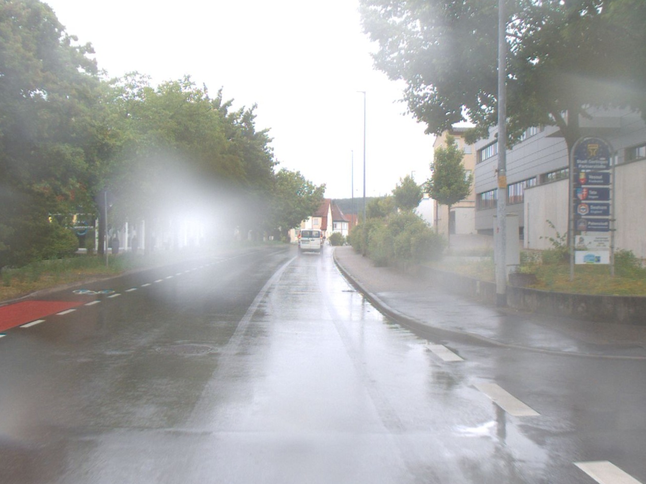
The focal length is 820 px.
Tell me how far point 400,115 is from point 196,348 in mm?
9933

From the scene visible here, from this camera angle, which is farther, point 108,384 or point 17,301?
point 17,301

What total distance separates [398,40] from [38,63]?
868 cm

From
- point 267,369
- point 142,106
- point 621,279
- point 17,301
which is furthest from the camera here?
point 142,106

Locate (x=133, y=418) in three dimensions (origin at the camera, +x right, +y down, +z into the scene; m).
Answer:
(-1.57, 1.40, 6.81)

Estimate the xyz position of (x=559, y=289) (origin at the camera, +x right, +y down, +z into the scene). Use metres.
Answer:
(4.01, 0.76, 14.09)

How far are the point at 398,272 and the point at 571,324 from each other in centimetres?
1727

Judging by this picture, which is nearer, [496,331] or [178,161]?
[496,331]

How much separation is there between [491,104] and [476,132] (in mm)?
1556

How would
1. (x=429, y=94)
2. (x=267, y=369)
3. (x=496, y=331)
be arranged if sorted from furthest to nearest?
(x=429, y=94), (x=496, y=331), (x=267, y=369)

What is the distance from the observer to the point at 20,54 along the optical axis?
15918 millimetres

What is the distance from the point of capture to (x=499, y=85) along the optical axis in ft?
56.8

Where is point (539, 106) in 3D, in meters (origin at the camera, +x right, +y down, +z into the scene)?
(4.64, -2.79, 17.76)

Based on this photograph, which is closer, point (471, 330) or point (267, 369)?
point (267, 369)

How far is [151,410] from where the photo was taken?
277 inches

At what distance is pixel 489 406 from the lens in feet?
24.8

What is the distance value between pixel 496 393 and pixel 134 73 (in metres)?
24.8

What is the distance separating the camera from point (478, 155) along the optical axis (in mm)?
80313

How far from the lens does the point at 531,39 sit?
16.8 meters

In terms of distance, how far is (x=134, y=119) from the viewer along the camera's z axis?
31715 mm

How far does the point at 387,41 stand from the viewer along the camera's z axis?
17615mm

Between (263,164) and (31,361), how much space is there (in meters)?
43.3

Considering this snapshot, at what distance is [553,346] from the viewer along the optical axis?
10874 mm
